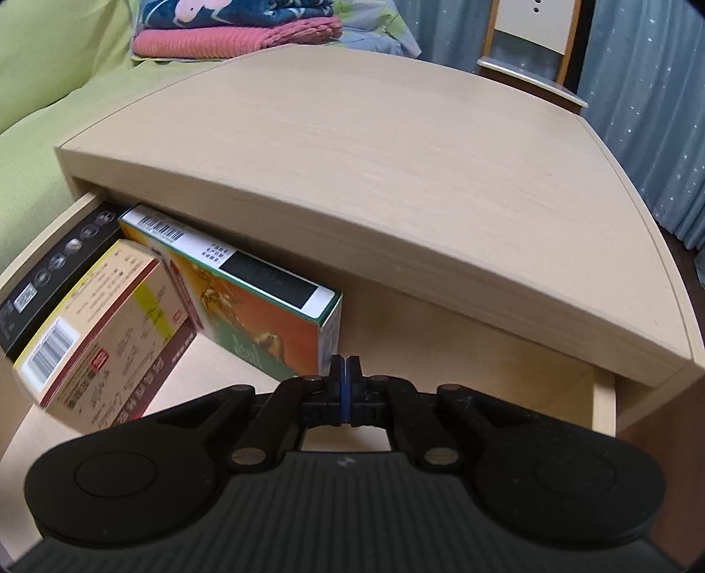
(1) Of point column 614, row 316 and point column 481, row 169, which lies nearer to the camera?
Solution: point column 614, row 316
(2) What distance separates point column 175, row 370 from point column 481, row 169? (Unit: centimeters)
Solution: 19.9
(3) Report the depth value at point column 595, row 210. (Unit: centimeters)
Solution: 10.6
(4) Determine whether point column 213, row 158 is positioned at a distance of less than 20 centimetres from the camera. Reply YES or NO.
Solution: YES
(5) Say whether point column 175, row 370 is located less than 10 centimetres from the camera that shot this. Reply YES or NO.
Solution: NO
